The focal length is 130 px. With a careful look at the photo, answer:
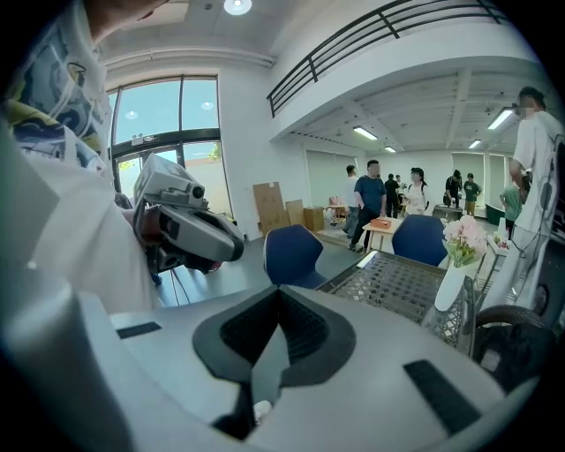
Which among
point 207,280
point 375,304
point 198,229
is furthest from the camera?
point 207,280

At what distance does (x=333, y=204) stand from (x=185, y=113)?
5.109 m

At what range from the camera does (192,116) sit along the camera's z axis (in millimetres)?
2256

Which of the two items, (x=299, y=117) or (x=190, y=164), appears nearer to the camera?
(x=299, y=117)

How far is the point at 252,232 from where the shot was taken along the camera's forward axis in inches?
127.78

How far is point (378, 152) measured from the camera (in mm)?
4625

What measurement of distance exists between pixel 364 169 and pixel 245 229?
6299 mm

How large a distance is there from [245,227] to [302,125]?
2.957m

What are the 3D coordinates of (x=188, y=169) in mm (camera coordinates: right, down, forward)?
(-2133, -1207, 2584)

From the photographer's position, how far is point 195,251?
5.11 inches

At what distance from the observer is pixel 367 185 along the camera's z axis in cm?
202.9

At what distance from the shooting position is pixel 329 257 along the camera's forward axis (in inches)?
81.61

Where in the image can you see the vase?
[450, 287]

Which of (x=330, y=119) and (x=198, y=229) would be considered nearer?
(x=198, y=229)

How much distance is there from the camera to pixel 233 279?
6.135ft

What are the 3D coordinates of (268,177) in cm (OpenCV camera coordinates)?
(-32.5, -117.5, 333.1)

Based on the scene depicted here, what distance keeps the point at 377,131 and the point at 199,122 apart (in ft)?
15.843

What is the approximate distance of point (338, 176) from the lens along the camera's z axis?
4.786 m
